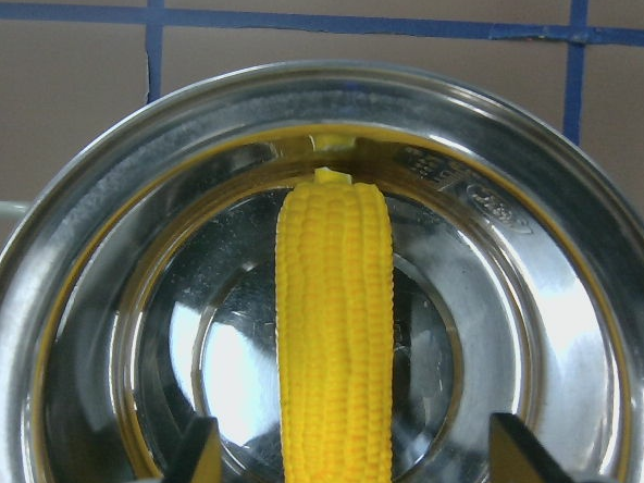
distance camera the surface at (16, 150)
Looks like 293 mm.

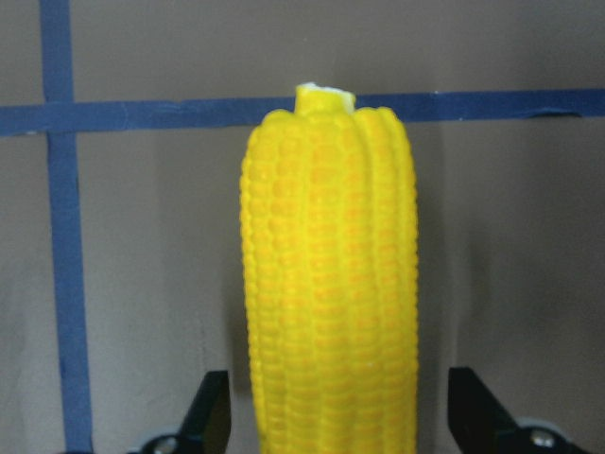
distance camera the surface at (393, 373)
Looks like 113 mm.

